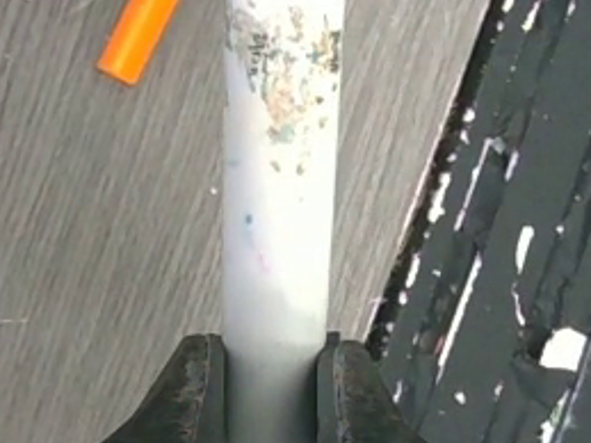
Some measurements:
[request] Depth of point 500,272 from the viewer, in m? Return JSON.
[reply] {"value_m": 0.299}
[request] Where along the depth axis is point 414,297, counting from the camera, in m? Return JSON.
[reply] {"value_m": 0.295}
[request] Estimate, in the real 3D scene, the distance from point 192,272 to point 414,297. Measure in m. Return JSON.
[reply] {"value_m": 0.066}
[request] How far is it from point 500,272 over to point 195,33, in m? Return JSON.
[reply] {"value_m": 0.116}
